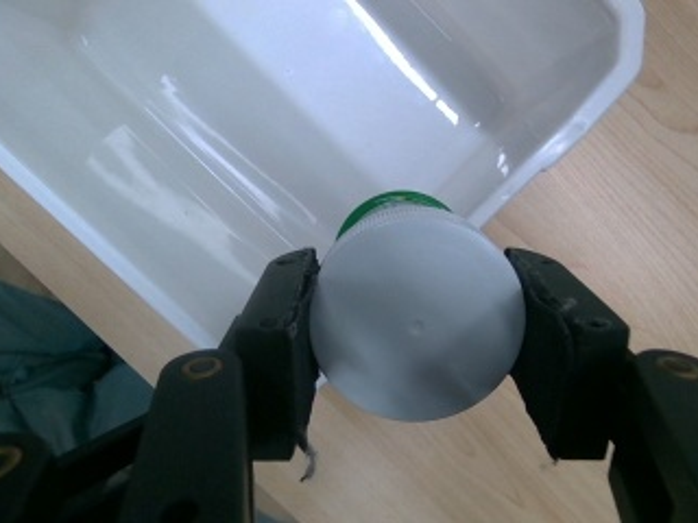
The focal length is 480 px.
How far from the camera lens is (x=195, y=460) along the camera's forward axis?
0.177 feet

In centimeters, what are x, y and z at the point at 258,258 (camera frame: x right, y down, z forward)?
(-5.1, -0.2, 27.1)

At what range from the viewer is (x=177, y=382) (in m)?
0.067

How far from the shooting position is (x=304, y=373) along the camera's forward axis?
84 mm

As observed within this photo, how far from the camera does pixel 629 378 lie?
2.68 inches

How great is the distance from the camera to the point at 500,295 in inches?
3.40

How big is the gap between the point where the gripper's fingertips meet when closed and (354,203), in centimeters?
17.3

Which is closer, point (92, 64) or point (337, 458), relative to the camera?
point (92, 64)

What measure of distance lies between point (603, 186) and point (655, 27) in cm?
8.7

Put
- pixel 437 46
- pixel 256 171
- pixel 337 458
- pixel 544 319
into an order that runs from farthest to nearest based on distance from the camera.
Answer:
pixel 337 458, pixel 256 171, pixel 437 46, pixel 544 319

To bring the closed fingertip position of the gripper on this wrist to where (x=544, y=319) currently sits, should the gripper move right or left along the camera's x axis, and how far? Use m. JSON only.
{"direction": "right", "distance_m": 0.019}

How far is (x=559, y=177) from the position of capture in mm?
266

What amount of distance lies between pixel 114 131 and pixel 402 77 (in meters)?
0.155

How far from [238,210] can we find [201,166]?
0.034 metres

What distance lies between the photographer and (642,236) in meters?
0.266

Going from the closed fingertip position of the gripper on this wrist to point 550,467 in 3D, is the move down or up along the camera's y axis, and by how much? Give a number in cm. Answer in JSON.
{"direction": "down", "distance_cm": 12.7}

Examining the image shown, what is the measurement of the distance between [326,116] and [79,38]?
0.488ft

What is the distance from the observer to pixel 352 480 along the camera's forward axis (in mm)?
317

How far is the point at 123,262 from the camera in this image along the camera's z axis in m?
0.167

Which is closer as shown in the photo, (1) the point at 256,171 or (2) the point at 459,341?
(2) the point at 459,341

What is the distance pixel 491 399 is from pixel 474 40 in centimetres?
21.3

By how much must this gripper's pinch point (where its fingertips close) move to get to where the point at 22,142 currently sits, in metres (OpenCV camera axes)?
(-0.133, -0.050, 0.066)

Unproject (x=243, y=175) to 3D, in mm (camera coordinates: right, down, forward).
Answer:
(-62, -51, 284)

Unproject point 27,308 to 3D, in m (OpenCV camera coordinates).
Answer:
(-0.315, 0.046, 0.479)

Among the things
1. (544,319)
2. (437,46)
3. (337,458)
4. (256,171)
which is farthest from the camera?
(337,458)

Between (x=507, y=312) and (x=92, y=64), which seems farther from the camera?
(x=92, y=64)
